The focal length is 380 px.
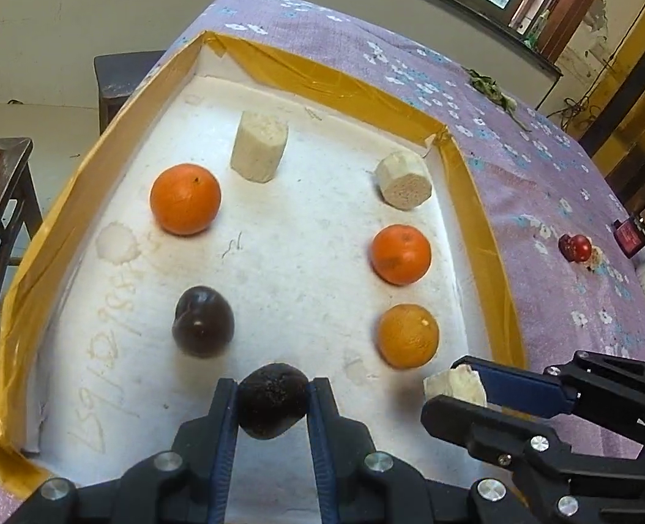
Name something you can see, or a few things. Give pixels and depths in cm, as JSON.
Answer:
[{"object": "dark plum", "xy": [204, 322], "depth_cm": 13.6}, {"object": "purple flowered cloth", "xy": [552, 177], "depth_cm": 50.9}, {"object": "dark wrinkled fruit", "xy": [272, 400], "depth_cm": 11.0}, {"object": "small red fruit", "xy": [575, 247], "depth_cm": 35.1}, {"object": "white foam tray", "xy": [301, 262], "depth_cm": 20.1}]

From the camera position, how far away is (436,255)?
0.846 feet

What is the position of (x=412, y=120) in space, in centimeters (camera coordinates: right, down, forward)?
(8.3, -12.7, 31.6)

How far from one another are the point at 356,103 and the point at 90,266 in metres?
0.25

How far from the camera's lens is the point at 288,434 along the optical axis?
0.472 feet

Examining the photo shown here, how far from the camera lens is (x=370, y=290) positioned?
0.692 ft

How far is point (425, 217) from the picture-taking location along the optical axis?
280 millimetres

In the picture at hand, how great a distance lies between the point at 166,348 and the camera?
143mm

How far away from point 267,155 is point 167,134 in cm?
7.0

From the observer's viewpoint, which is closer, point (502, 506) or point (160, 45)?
point (502, 506)

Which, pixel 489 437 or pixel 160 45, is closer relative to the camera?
pixel 489 437

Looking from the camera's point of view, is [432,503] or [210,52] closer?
[432,503]

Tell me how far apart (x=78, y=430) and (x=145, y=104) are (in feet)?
0.56

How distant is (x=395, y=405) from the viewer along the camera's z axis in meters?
0.17

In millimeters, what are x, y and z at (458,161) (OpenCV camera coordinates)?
(113, -83, 289)

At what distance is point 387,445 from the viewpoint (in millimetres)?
159

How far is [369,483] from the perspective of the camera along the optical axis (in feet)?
0.23

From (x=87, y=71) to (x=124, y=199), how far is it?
58.19 inches
